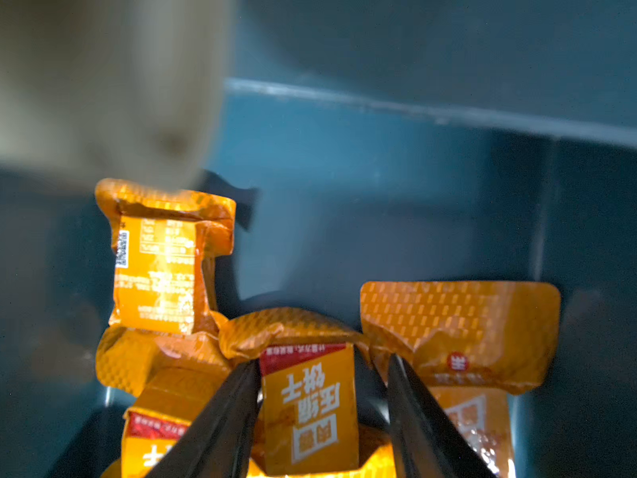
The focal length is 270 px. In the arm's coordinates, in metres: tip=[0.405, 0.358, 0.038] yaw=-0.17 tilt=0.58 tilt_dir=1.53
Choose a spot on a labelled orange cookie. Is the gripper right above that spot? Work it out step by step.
Labelled orange cookie: at (310, 406)
Where the gripper would land: (320, 383)
Error right in the image ≈ -0.003 m
Error up in the image ≈ -0.006 m
Image right, in the arm's axes = (cos(yaw), sin(yaw)) = (cos(-0.17), sin(-0.17)) = (0.986, -0.169)
Image up, in the arm's axes = (-sin(yaw), cos(yaw)) = (0.169, 0.986)
Move = error right × image right + error up × image up = -0.003 × (0.986, -0.169) + (-0.006) × (0.169, 0.986) = (-0.004, -0.005) m
Goal = tip + move = (0.405, 0.358) + (-0.004, -0.005) = (0.401, 0.353) m
Length of the move = √((-0.004)² + (-0.005)²) = 0.006 m
Lined up (within 0.02 m)? 0.006 < 0.02, so yes
